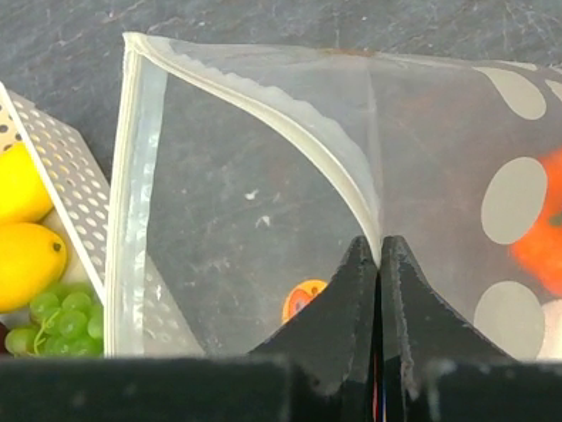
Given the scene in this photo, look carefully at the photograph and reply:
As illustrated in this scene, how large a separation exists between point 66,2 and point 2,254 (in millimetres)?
297

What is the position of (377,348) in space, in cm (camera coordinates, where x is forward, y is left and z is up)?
(9.3, -1.5, -2.1)

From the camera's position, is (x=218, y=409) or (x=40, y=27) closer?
(x=218, y=409)

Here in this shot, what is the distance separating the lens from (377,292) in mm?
108

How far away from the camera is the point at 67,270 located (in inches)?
20.42

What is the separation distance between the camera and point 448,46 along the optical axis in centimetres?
40.0

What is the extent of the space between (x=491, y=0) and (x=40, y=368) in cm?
41.4

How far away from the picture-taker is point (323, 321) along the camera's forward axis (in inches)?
3.67

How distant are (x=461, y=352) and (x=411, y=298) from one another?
0.023 m

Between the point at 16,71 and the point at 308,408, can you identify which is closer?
the point at 308,408

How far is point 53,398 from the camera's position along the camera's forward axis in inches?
1.42

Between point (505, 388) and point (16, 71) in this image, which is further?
point (16, 71)

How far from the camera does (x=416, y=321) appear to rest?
91 millimetres

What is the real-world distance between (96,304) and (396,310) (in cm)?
40.2

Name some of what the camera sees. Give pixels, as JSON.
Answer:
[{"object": "bag", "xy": [256, 163]}]

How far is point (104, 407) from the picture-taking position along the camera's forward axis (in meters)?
0.035

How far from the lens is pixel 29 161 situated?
1.709ft

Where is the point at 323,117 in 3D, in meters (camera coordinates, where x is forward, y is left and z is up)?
(0.148, -0.011, 0.023)
